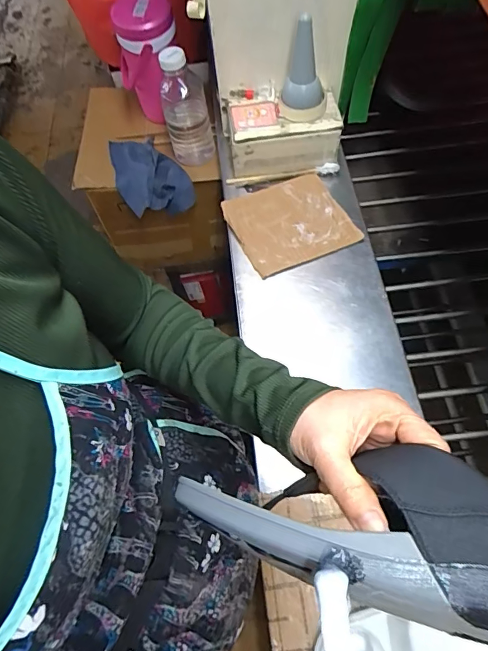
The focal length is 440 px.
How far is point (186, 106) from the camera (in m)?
0.86
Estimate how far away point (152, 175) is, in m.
0.95
